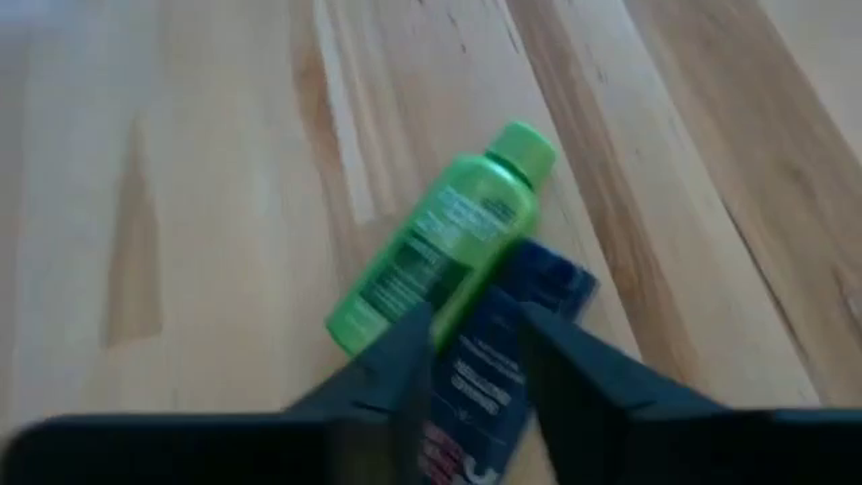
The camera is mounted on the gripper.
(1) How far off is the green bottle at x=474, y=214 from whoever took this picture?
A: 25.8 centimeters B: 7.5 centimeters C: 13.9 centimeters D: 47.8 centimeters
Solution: C
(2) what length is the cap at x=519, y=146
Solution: 2.1 centimeters
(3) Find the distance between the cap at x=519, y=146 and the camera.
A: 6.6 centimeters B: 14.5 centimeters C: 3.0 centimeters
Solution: B
